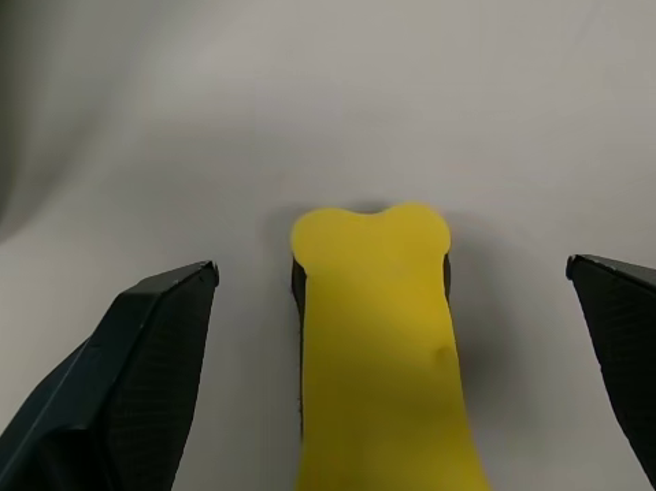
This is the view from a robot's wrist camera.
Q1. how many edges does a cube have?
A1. twelve edges

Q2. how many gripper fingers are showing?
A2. two

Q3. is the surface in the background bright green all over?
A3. no, it's pale grey

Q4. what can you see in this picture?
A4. there's a yellow object with a two-lobed end and dark sides, a pair of dark gripper fingers and a plain pale surface.

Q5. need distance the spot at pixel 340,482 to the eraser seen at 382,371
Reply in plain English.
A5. 2.1 cm

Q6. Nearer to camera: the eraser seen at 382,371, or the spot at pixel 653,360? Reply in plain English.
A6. That's the spot at pixel 653,360.

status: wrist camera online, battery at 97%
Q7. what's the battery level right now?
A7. the battery is at 97%.

